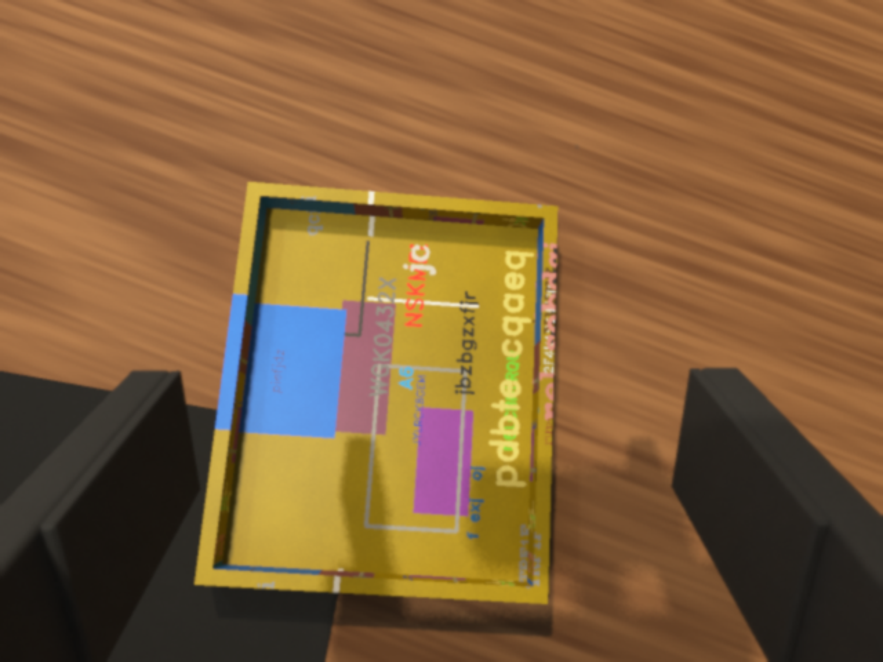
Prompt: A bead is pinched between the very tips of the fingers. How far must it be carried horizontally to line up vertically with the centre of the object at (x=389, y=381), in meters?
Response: 0.025

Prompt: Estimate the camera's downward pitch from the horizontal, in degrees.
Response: 78

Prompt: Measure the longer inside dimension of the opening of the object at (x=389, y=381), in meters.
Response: 0.122

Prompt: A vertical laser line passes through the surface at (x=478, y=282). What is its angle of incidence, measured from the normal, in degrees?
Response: 0

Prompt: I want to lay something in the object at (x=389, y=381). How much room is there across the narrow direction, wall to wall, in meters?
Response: 0.099

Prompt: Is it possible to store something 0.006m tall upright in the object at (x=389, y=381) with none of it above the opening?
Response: yes

